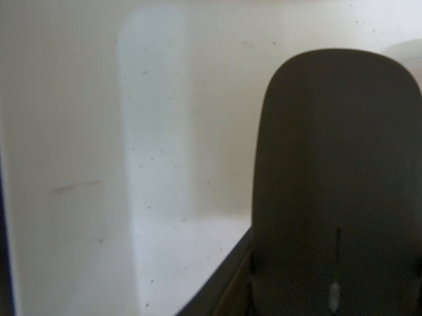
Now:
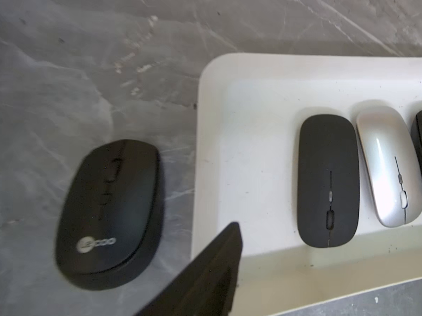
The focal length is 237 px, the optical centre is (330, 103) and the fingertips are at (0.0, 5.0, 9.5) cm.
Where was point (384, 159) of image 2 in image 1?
out of view
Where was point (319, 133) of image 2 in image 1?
[314, 97]
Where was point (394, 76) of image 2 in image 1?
out of view
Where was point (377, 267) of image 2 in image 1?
out of view
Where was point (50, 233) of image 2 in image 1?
out of view
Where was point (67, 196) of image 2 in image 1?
out of view
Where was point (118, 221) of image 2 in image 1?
out of view
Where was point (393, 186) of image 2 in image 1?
out of view
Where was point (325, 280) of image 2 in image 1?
out of view
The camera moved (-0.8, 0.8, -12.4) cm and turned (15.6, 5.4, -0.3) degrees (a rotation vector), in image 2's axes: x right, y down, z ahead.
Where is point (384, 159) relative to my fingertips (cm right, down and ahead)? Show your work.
In image 1: out of view, so can't triangulate
Estimated depth ≈ 22.9 cm
Right of the camera ≈ 5.3 cm
Down from the camera ≈ 5.0 cm
From the fingertips = (right, down, depth) − fingertips = (5.3, 5.0, 22.9) − (0.0, 5.0, 9.5) = (5.3, 0.0, 13.4) cm
If I closed now, would that point be between the fingertips? no
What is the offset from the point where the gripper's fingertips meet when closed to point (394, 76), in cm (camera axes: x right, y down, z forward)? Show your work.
In image 1: out of view, so can't triangulate
Estimated depth ≈ 27.7 cm
Right of the camera ≈ 7.5 cm
Down from the camera ≈ -2.9 cm
From the fingertips = (right, down, depth) − fingertips = (7.5, -2.9, 27.7) − (0.0, 5.0, 9.5) = (7.5, -7.9, 18.2) cm
If I closed now, would that point be between the fingertips? no
